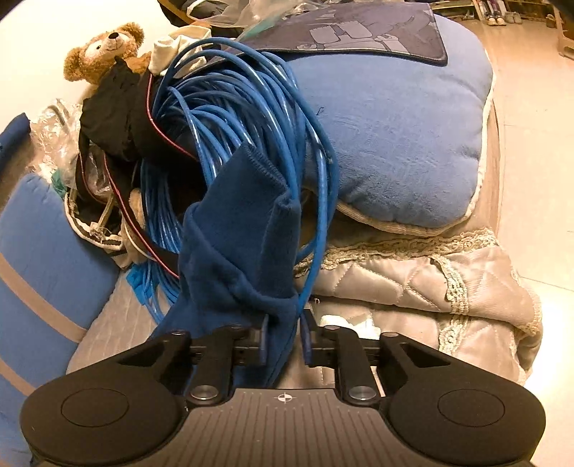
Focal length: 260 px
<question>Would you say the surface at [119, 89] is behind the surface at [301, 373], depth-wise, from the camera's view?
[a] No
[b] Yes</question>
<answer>[b]</answer>
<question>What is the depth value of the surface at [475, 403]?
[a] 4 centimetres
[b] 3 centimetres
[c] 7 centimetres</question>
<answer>[a]</answer>
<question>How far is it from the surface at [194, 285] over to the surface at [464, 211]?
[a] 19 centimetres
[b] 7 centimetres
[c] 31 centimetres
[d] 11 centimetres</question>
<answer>[a]</answer>
